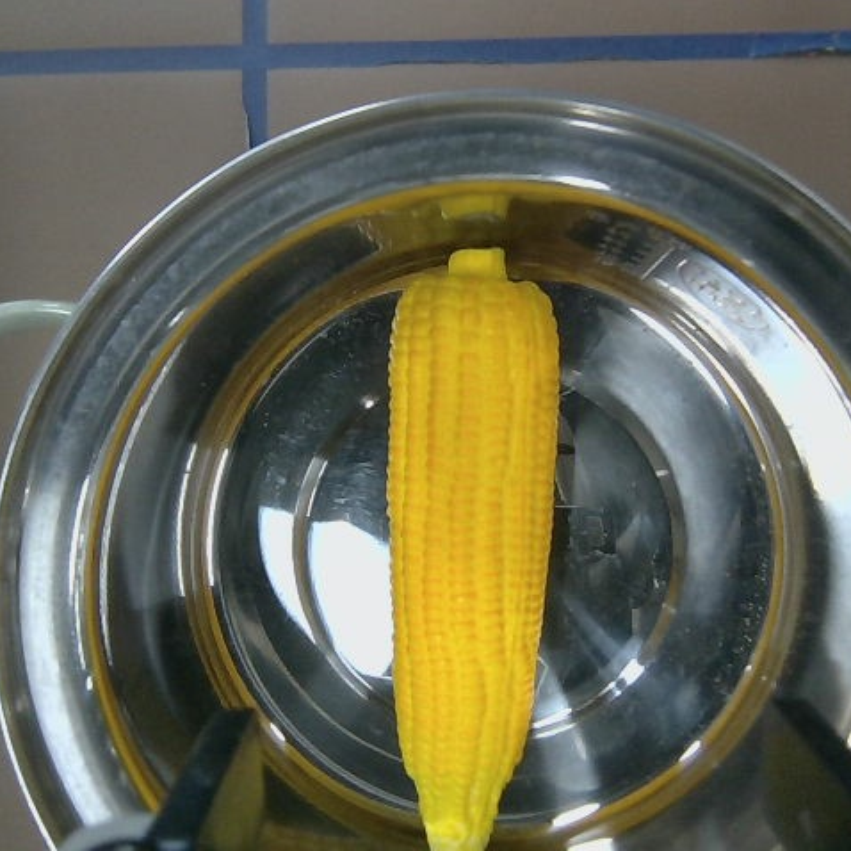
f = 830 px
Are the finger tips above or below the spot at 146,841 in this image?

Above.

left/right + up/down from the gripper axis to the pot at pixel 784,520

Right 86 mm, then up 22 mm.

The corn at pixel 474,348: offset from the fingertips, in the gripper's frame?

Left 5 mm, then up 72 mm, then forward 73 mm.

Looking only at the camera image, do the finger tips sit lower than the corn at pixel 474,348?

Yes.

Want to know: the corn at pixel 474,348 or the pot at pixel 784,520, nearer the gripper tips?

The corn.

